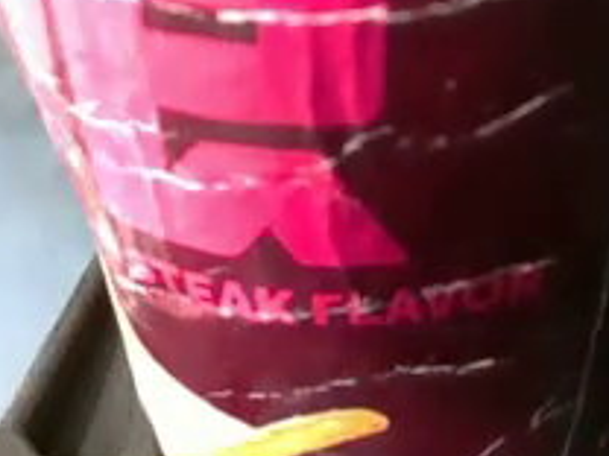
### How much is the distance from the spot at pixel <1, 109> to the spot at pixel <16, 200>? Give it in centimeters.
approximately 4.1 cm

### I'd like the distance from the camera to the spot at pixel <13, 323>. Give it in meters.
approximately 0.253 m

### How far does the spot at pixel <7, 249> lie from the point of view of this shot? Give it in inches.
approximately 10.6 in

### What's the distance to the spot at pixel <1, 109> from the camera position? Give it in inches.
approximately 12.1 in

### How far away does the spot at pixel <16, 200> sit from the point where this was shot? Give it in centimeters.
approximately 28.1 cm

